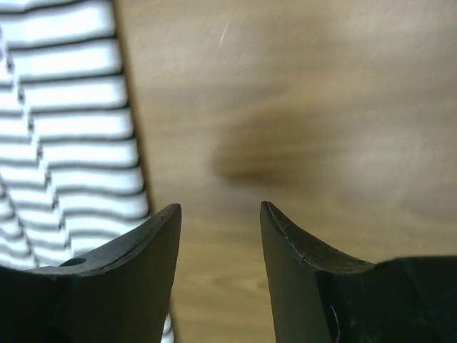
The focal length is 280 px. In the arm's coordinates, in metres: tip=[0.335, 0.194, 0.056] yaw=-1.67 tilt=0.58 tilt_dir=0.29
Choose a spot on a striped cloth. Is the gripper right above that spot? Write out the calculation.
Striped cloth: at (73, 192)
Going straight down, the gripper lands at: (232, 190)
Offset right in the image ≈ -0.114 m
Offset up in the image ≈ -0.010 m
Image right, in the arm's axes = (cos(yaw), sin(yaw)) = (cos(-1.67), sin(-1.67)) = (-0.099, -0.995)
Image up, in the arm's axes = (-sin(yaw), cos(yaw)) = (0.995, -0.099)
Move = offset right × image right + offset up × image up = -0.114 × (-0.099, -0.995) + (-0.010) × (0.995, -0.099) = (0.001, 0.114) m
New position = tip + move = (0.335, 0.194) + (0.001, 0.114) = (0.336, 0.308) m
Length of the move = √(0.001² + 0.114²) = 0.114 m
Lined up (within 0.02 m)? 0.114 ≥ 0.02, so no
